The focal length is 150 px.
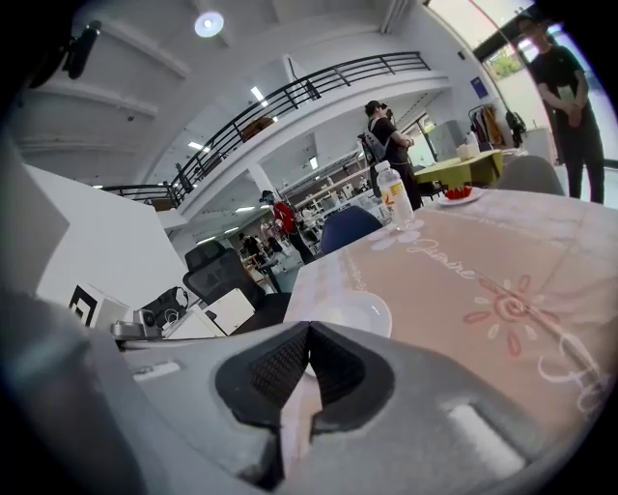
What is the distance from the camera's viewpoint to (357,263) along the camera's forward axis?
13.79 inches

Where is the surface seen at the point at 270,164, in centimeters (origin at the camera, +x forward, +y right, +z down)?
(314.2, -92.7, -195.2)

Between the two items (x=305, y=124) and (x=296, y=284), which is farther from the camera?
(x=305, y=124)

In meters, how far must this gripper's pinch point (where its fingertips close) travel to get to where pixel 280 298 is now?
1.083

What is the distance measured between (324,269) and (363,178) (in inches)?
125.86

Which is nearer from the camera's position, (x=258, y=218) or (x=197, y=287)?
(x=197, y=287)

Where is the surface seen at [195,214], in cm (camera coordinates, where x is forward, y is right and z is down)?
(299.3, -278.9, -80.5)

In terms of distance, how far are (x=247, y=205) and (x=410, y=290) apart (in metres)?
5.069

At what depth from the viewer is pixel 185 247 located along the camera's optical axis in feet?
11.682

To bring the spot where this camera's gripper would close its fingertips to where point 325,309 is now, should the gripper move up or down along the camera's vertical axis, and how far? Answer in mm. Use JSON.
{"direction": "down", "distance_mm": 61}

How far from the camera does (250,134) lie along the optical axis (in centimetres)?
257.5

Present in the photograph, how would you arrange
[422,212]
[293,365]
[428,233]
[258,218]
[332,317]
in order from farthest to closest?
[258,218]
[422,212]
[428,233]
[332,317]
[293,365]

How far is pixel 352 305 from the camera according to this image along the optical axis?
0.232 metres

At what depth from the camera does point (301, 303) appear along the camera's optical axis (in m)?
0.317

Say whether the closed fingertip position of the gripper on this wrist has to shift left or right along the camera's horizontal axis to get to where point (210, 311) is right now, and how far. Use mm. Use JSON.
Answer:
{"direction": "left", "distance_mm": 572}

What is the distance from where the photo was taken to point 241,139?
102.21 inches

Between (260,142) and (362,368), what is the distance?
10.717ft

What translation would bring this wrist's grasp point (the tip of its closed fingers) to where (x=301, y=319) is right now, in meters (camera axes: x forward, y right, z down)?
(0.157, -0.009, 0.086)

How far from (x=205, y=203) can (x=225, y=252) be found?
8.673ft

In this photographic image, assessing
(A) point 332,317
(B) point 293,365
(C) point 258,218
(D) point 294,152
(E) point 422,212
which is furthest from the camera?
(C) point 258,218

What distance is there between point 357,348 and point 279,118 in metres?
3.762

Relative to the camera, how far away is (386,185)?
0.338m

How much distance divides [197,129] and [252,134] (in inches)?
73.26

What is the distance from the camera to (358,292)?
0.826 feet

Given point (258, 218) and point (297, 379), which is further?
point (258, 218)

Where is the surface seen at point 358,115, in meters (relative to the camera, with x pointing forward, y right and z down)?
(2.412, 1.041, -2.810)

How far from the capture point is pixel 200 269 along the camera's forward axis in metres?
0.969
